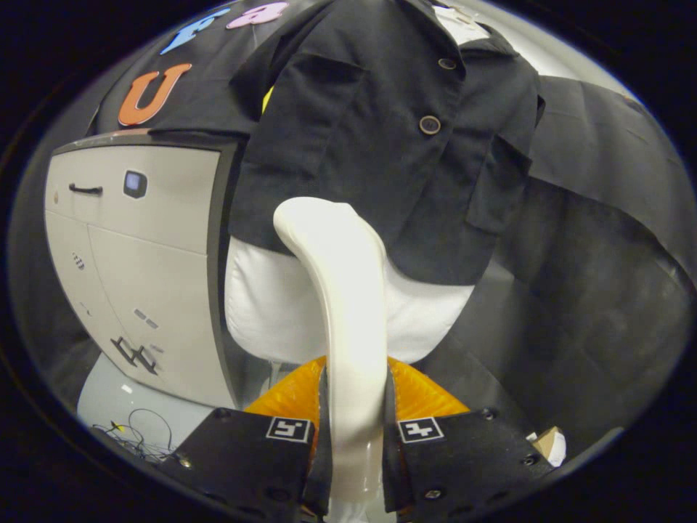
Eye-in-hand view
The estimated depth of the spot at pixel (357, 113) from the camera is 0.19 meters.
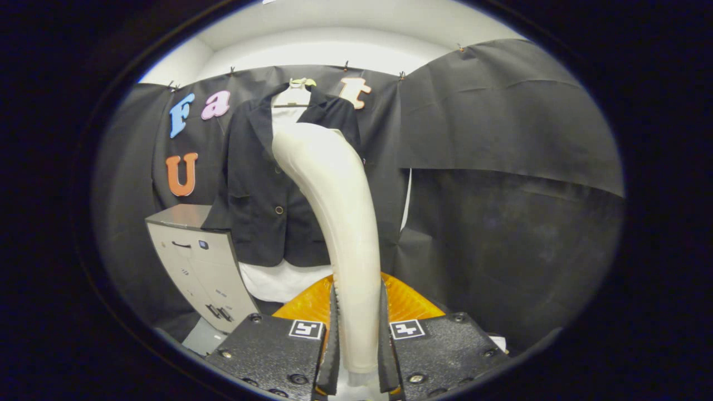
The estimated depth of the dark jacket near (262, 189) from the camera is 0.44 meters.
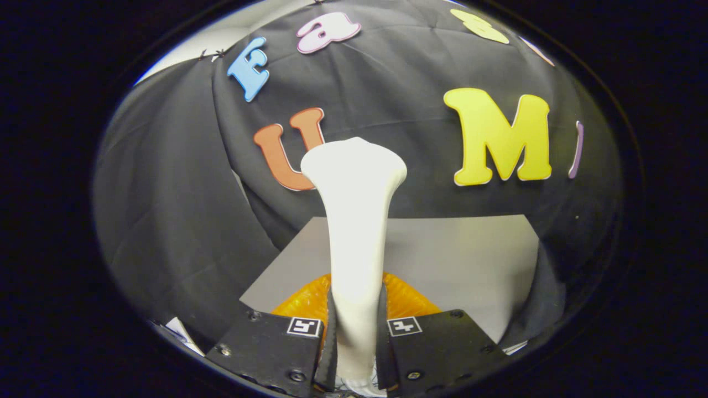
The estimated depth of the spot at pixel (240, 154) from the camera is 0.54 meters.
